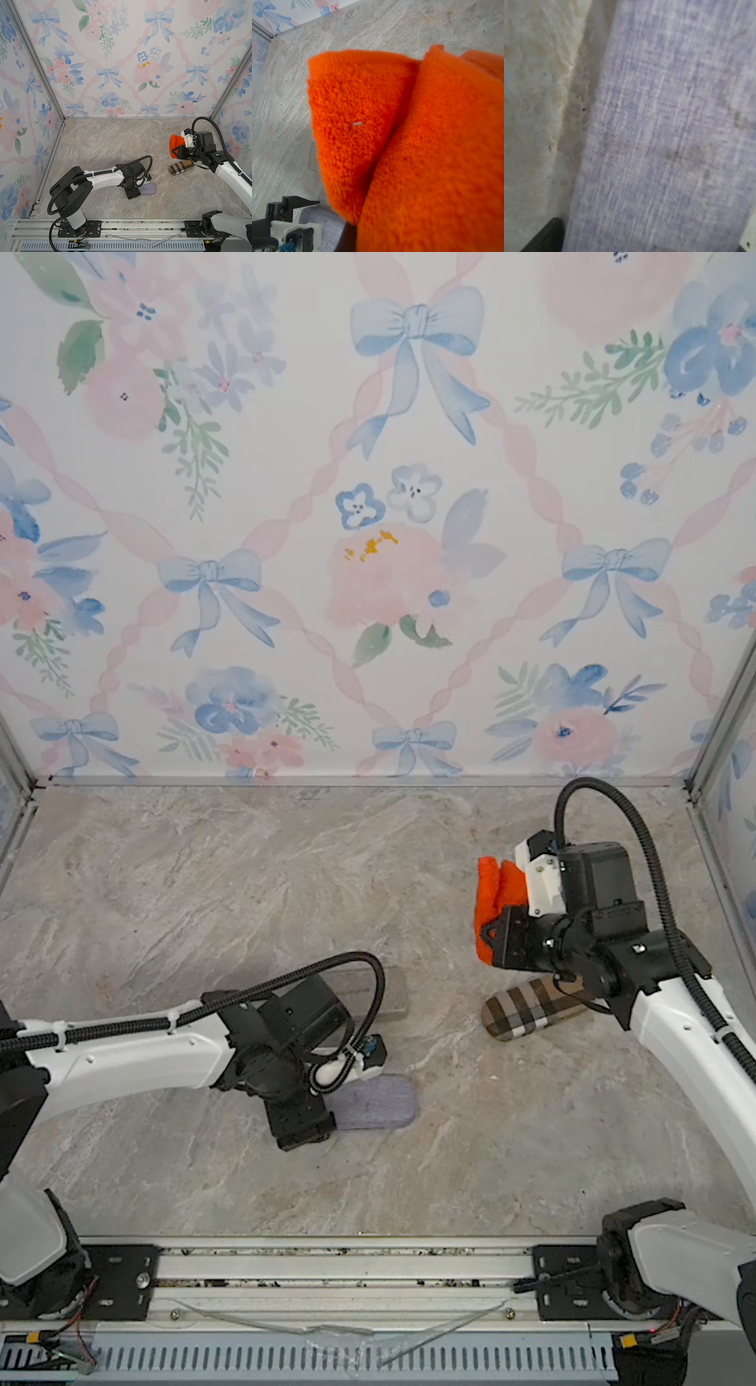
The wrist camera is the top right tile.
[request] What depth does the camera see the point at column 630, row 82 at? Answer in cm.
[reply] About 6.0 centimeters
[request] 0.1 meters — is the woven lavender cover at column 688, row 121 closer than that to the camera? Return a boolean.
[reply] True
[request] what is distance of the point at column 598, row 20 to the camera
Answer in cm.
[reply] About 7.7 centimeters
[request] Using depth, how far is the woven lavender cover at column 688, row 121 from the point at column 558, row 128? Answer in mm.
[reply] About 58 millimeters
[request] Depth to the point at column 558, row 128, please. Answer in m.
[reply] About 0.087 meters
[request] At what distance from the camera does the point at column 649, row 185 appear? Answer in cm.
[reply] About 6.4 centimeters
